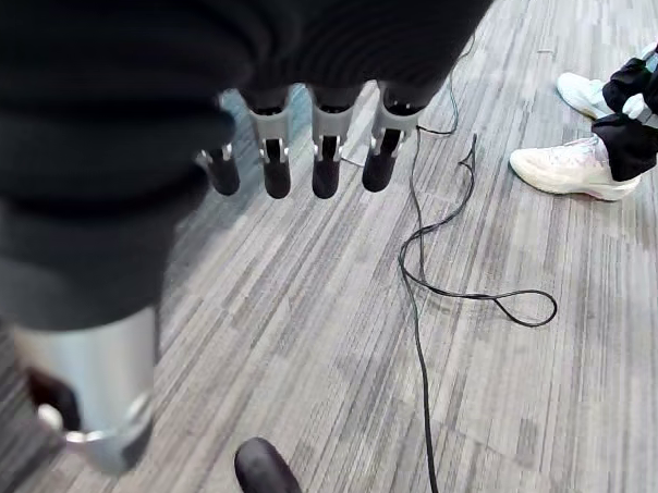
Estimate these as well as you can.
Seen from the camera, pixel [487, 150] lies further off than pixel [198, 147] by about 80.7 centimetres.
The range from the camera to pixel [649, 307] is 67.9 centimetres.
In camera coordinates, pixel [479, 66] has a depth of 106.0 centimetres.
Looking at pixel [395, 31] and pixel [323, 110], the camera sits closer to pixel [395, 31].
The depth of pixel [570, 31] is 122.1 centimetres.
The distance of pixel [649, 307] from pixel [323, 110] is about 84.9 centimetres.
